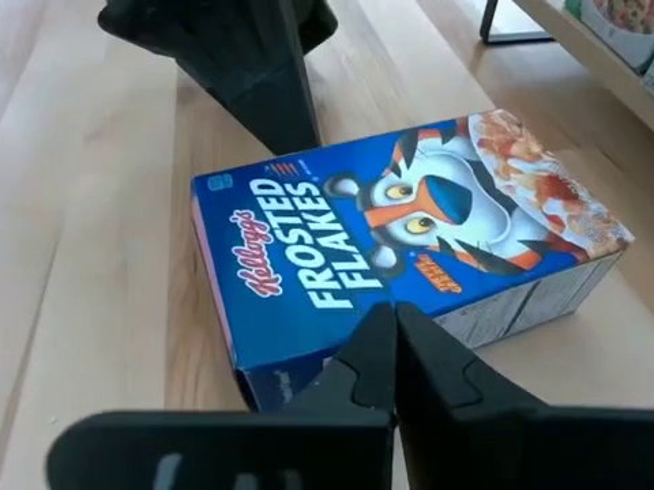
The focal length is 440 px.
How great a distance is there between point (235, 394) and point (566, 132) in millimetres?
211

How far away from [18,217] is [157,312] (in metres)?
0.083

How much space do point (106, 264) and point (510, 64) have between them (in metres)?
0.257

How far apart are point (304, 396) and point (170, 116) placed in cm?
21.0

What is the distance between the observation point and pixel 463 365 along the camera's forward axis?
71mm

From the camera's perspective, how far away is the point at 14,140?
22.2 cm

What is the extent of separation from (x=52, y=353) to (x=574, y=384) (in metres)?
0.177

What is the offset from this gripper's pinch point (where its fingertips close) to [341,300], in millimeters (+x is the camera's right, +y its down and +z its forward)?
(-11, -3, 17)

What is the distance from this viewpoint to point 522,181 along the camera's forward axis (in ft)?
0.513

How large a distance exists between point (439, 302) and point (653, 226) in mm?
133

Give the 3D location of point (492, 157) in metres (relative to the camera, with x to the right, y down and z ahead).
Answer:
(0.063, -0.033, 0.164)

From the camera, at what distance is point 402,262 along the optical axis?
134mm

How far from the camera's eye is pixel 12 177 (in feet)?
0.673

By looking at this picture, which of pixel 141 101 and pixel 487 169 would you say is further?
pixel 141 101

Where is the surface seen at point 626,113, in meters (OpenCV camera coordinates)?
(0.171, -0.075, 0.240)

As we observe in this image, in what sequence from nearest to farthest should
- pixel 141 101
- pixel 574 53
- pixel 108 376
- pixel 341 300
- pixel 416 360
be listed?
pixel 416 360 → pixel 341 300 → pixel 108 376 → pixel 574 53 → pixel 141 101

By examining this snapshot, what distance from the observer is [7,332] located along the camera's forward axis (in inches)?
6.14

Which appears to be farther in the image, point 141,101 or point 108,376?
point 141,101

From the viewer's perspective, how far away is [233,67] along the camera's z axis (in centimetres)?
16.4

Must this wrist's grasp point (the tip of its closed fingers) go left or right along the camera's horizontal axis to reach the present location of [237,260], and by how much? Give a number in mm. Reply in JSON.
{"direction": "left", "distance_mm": 43}

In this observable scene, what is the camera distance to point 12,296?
16.5 cm

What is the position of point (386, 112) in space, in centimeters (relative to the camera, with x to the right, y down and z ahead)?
(3.3, -7.3, 24.1)

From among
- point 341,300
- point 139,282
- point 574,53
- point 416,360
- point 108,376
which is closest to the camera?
point 416,360

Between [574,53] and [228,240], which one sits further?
[574,53]

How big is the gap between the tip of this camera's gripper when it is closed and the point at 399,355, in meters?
0.024

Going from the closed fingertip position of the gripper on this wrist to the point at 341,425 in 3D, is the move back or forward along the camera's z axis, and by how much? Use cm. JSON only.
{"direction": "back", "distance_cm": 7.5}

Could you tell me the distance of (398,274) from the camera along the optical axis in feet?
0.430
